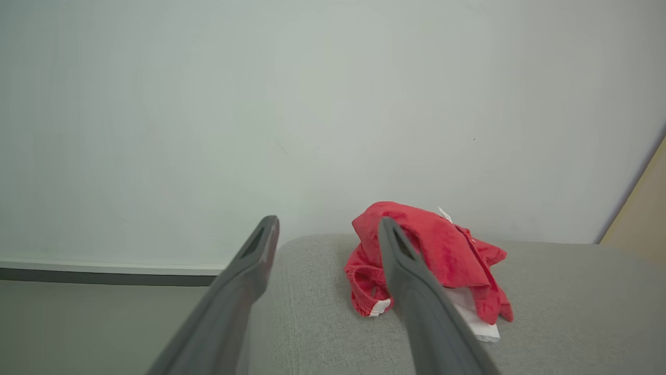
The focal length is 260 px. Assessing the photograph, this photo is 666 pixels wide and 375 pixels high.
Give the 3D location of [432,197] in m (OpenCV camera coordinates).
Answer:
(0.309, -0.032, 0.780)

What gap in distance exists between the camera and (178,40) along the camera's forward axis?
1.611 ft

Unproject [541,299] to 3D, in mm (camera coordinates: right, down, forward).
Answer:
(301, 132, 350)

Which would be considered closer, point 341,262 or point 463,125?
point 341,262

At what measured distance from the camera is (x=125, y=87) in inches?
19.78

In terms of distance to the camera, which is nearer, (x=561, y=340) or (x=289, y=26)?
(x=561, y=340)

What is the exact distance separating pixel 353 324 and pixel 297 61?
20.98 inches

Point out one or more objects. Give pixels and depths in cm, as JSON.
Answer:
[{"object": "seat", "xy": [562, 312], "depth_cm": 32.9}, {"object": "clothing", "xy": [432, 250], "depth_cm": 27.3}]

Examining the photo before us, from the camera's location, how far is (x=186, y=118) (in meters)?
0.552

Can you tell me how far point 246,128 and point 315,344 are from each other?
49.1 cm

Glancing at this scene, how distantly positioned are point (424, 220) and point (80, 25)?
70.0 centimetres

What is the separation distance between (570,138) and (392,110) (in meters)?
0.644

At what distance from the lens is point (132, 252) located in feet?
2.155

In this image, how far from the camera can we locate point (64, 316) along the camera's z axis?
0.563 meters

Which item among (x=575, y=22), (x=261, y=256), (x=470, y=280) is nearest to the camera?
(x=261, y=256)

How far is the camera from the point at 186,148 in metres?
0.578

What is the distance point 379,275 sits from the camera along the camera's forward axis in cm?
29.8

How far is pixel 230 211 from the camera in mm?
667
